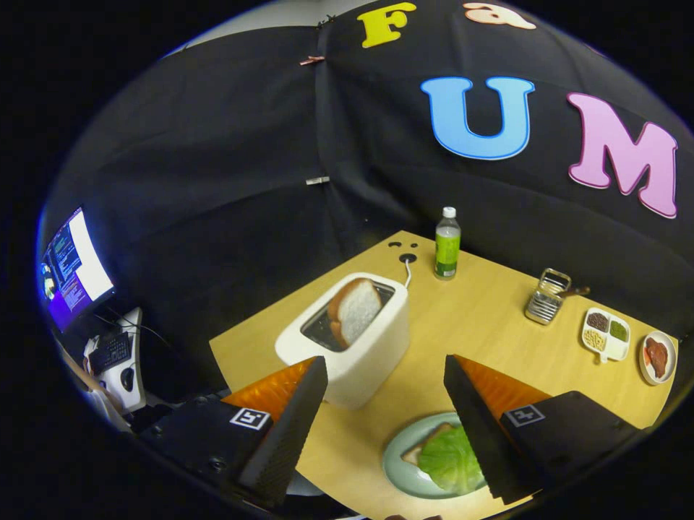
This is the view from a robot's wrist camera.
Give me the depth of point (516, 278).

52.8 cm

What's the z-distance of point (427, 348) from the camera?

41.3 cm

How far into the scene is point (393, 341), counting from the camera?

33.1 cm

